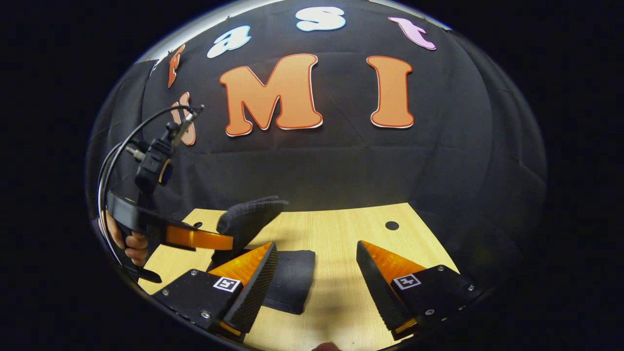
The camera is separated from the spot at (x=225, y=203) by 0.672 m.
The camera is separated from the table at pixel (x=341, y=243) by 0.439 m.
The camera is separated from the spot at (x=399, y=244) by 0.405 m.
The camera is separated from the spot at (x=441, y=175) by 0.512 m.
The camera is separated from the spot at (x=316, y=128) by 0.461 m.
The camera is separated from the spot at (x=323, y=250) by 0.417 m.
